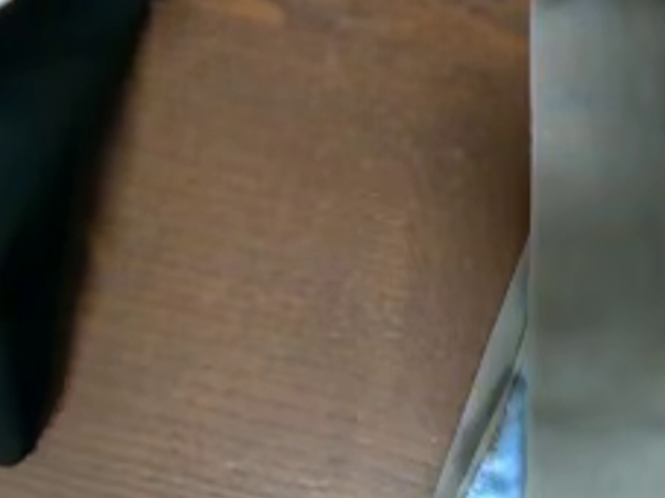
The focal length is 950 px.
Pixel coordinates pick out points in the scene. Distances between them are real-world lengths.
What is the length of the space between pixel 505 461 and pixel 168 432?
7.4 centimetres

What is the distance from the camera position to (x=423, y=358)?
0.676 ft

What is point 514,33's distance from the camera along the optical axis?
0.697 ft

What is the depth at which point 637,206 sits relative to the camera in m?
0.198

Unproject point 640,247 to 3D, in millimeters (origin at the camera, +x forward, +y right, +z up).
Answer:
(197, 66, 1)

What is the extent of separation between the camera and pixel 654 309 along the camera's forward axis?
195 mm

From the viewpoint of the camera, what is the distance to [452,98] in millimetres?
213

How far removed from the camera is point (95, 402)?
218mm

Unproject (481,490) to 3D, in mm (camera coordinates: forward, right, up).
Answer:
(198, 32, -52)

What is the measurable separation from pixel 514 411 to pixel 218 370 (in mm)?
65

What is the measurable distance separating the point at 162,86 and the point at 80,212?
0.033 m

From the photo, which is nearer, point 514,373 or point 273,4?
point 514,373

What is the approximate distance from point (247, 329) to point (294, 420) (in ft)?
0.074

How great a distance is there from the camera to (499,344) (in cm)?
20.3

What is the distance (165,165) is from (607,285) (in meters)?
0.101

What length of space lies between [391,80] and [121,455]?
10.1 cm

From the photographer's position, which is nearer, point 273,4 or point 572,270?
point 572,270

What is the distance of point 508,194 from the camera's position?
0.207 metres

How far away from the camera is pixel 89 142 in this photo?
222 mm

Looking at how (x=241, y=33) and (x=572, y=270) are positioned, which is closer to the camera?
(x=572, y=270)

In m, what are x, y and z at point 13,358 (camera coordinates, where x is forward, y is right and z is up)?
(0.203, -0.062, -0.022)
